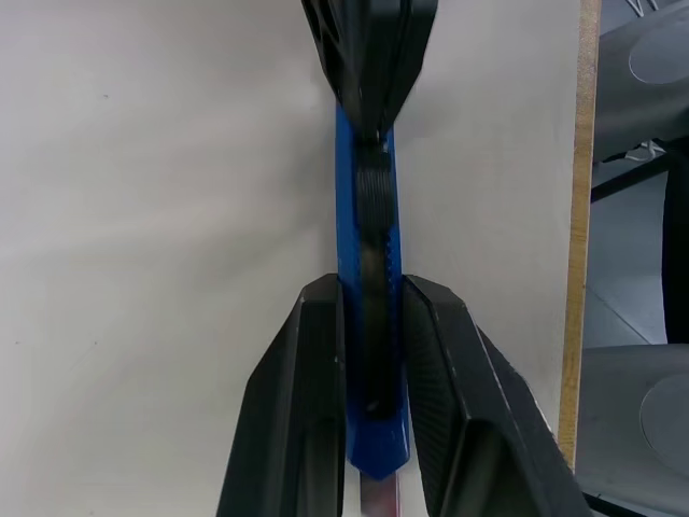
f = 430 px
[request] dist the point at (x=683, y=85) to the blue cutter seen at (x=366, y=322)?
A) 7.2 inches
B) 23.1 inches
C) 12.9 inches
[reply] C)
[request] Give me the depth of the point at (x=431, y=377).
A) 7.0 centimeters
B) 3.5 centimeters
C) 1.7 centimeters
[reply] A)
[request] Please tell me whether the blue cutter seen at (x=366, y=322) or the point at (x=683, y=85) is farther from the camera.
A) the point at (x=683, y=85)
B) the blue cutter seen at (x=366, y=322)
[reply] A)
